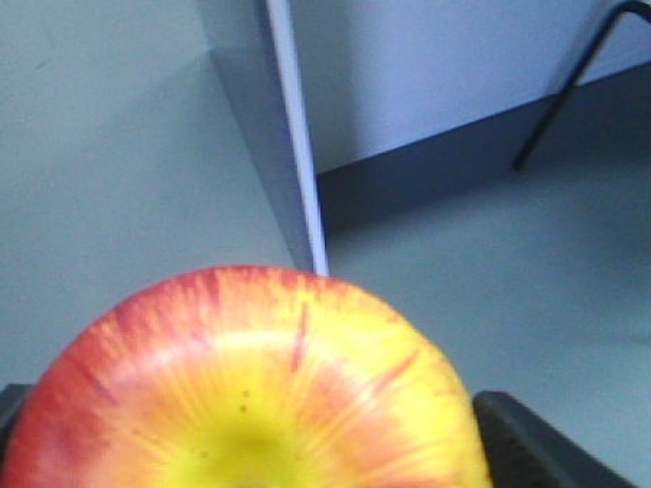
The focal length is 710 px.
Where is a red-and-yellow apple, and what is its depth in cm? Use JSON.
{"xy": [250, 472], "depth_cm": 10.2}
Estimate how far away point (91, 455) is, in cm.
9.8
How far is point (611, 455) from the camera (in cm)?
114.8
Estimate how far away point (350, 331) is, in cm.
10.8
